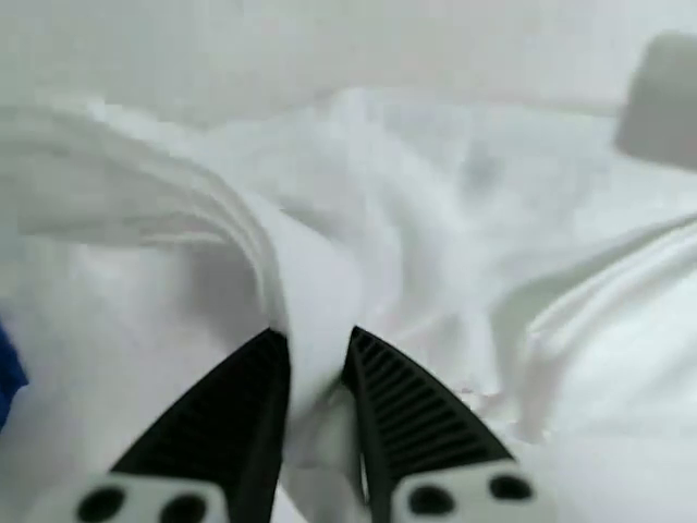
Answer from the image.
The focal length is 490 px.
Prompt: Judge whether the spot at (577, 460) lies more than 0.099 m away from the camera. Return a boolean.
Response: True

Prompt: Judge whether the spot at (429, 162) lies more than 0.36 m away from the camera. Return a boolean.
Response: False

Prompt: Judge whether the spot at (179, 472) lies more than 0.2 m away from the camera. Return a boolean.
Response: False

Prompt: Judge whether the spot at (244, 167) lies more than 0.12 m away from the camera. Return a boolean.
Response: True

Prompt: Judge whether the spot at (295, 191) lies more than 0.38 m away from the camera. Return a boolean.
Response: False

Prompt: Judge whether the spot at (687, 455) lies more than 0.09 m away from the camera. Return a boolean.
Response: True

